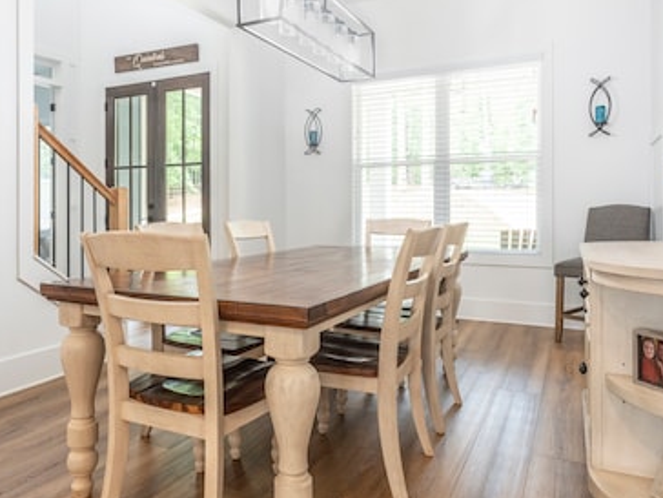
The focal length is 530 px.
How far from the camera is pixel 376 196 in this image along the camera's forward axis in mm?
5021

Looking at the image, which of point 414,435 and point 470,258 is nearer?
point 414,435

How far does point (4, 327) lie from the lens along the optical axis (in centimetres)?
274

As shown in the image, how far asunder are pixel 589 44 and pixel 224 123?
307 centimetres

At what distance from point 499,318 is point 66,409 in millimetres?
3347

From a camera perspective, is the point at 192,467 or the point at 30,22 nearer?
the point at 192,467

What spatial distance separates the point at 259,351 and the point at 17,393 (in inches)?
59.8

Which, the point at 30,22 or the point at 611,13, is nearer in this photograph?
the point at 30,22

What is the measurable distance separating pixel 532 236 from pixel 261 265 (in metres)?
2.91

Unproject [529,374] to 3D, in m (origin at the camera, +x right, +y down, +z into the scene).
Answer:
(1.12, 0.70, 3.15)

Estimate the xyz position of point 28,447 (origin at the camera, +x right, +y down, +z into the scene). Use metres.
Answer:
(-1.23, 0.79, 2.14)

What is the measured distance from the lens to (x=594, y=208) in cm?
401

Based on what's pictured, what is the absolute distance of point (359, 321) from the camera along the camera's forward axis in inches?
95.1

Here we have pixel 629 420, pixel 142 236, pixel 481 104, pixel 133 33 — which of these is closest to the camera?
pixel 142 236

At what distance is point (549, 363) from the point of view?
3.37 m

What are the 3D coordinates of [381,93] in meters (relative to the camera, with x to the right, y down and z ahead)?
(0.46, -1.47, 4.92)

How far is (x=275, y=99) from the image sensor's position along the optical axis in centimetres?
514

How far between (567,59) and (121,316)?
13.2 ft

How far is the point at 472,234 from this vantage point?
4.71 meters

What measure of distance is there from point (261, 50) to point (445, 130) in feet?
6.16

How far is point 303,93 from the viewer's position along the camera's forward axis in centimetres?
517

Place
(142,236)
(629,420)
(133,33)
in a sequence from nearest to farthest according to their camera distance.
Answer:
(142,236), (629,420), (133,33)

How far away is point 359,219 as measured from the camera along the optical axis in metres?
5.08
